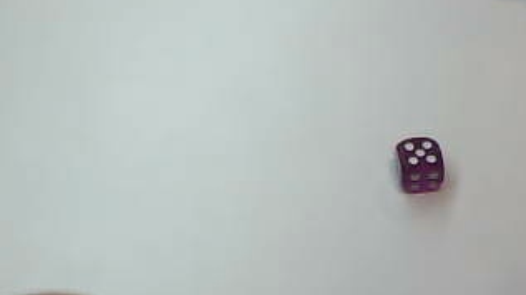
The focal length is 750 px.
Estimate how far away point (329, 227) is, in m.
0.220
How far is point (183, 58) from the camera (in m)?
0.276
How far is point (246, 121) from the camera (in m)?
0.251
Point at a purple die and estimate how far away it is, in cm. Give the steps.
Position in the image: (420, 156)
Opposite edges: (416, 138), (425, 191)
Span in pixels = sqrt((425 - 416)^2 + (191 - 138)^2) = 54 px
Actual span ≈ 1.5 cm
Distance from the camera = focal length * actual span / span in pixels = 750 * 1.5 / 54 = 20.8 cm
